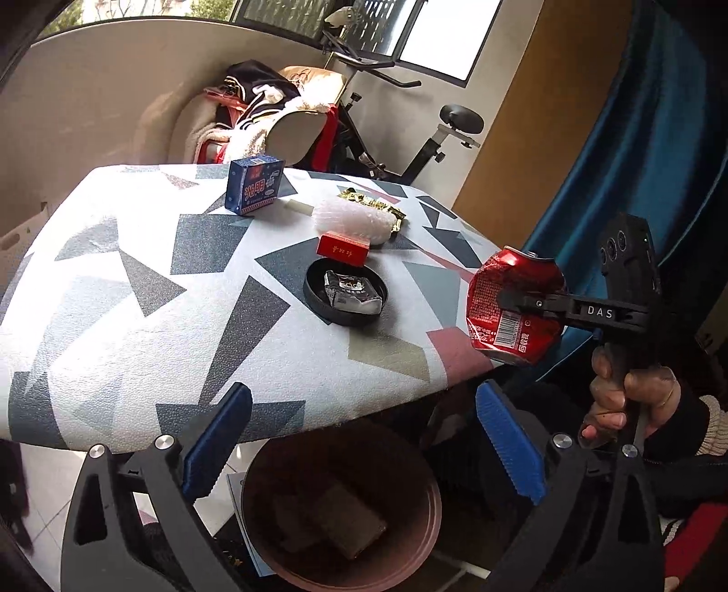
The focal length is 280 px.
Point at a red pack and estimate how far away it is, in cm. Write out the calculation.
Location: (341, 248)
Edge pixels: (318, 242), (367, 256)
Apparent span = sqrt((367 - 318)**2 + (256 - 242)**2) = 51 px
Physical span ~ 5.7 cm
Depth = focal length * physical span / apparent span = 280 * 5.7 / 51 = 31.3 cm
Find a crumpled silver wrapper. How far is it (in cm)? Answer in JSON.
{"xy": [353, 293], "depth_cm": 28.5}
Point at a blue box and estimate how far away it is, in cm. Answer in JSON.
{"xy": [254, 184], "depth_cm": 36.9}
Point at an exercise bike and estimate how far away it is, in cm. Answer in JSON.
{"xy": [422, 159], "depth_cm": 112.4}
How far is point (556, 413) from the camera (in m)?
0.289
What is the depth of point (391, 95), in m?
1.253
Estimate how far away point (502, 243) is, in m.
0.847
